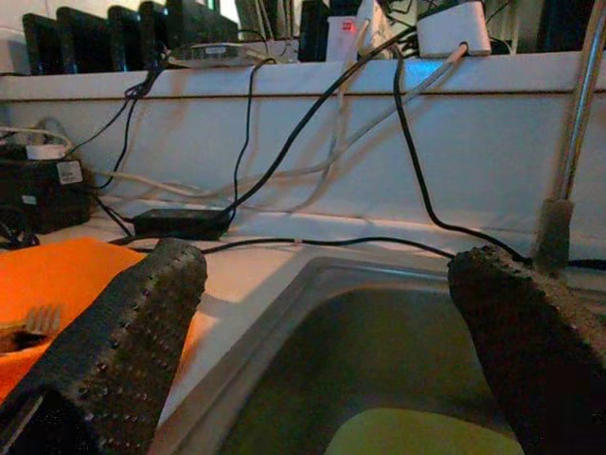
How much more distant than the spot at pixel column 145, row 427 is the spot at pixel column 162, row 79?
Answer:
47.2 cm
what depth is the metal fork at column 28, row 322 at
Answer:
29.9 cm
For this image, determine the depth of the spot at pixel column 308, row 181.
Answer:
51.7 cm
Is the spot at pixel column 507, row 74 farther from the camera than the spot at pixel column 504, row 352? (Y/N)
Answer:
Y
How far back from the lens is the spot at pixel column 310, row 337?
Answer:
35.8 cm
distance camera the spot at pixel column 426, row 127
Answer:
44.1 cm
Could you work out the distance between the metal fork at column 28, row 322 and the spot at pixel column 507, row 74?
Answer:
49.7 cm
